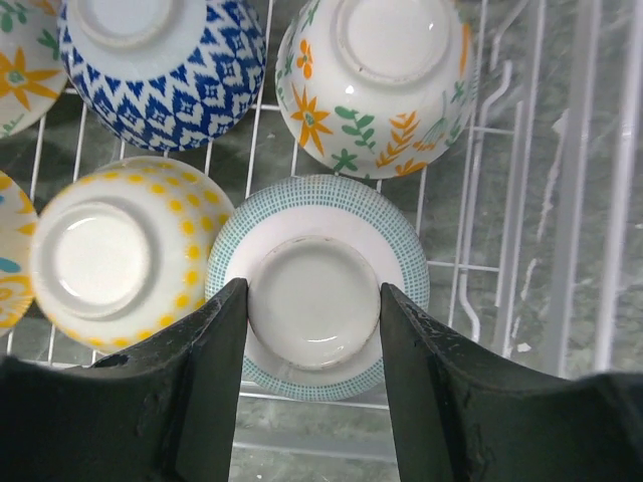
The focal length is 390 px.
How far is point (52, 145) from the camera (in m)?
0.282
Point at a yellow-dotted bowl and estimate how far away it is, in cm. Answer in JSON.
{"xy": [124, 240], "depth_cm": 18.2}
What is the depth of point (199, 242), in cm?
18.8
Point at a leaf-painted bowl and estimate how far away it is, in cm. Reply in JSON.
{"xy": [32, 72], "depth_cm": 21.9}
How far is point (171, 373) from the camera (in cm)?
6.9
